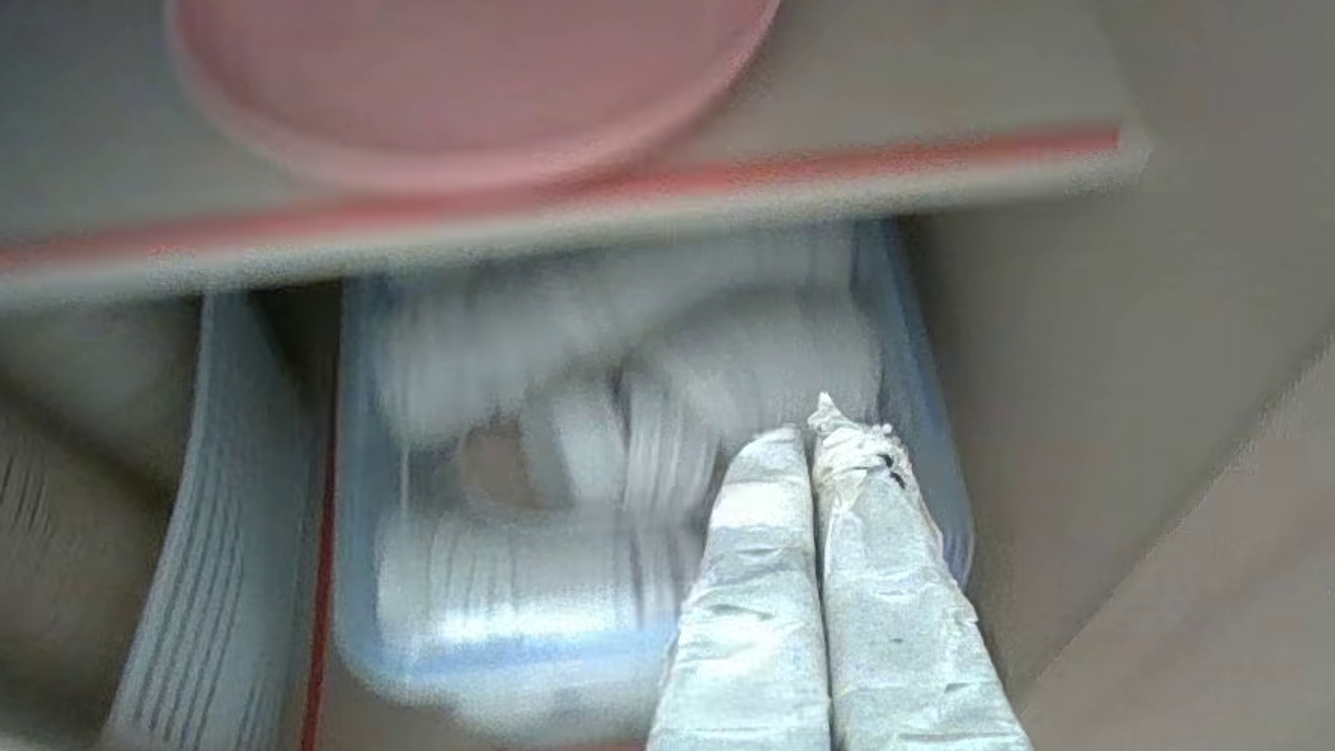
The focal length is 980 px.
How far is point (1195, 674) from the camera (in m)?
0.32
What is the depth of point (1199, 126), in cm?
27.0
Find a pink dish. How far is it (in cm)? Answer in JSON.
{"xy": [420, 73], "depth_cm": 31.7}
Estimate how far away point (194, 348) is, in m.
0.58
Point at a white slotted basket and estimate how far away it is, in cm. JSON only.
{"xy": [213, 652], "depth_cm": 53.6}
